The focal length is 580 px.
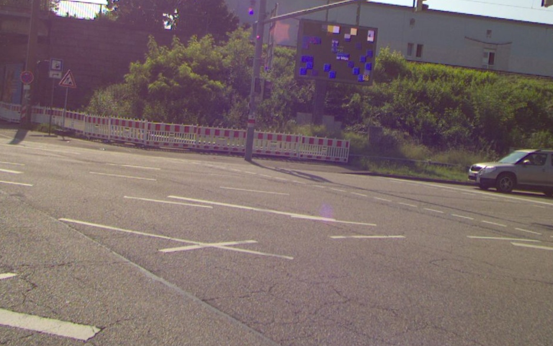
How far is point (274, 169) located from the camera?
816 inches

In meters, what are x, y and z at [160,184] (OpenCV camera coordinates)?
(-2.41, 0.23, 12.24)

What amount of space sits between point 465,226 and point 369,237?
3156 millimetres

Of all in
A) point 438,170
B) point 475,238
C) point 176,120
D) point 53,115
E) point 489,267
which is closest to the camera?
point 489,267

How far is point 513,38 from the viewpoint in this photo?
64.3 m

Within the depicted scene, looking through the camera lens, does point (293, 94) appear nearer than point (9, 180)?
No

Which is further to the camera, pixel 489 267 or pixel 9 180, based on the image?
pixel 9 180

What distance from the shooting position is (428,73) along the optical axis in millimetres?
35025

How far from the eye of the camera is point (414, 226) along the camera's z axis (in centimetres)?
1054

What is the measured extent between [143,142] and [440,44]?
47.6 m

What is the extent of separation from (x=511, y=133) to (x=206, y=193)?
2216 cm

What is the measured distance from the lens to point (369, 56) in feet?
94.0

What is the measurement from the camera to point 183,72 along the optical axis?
2861 centimetres

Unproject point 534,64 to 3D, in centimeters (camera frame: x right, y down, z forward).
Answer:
(2913, -1180, 6478)

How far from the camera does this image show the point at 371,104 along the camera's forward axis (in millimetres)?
30654

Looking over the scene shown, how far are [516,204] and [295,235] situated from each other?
33.1ft

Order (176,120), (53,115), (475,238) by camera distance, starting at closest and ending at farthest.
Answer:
(475,238), (176,120), (53,115)

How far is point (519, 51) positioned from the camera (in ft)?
212

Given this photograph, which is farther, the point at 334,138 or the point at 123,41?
the point at 123,41

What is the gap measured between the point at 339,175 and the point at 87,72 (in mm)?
20072

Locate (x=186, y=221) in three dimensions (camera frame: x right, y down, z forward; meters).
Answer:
(-1.27, 0.65, 8.28)

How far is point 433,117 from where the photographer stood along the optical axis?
2983cm

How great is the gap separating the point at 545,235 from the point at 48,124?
24.2 metres
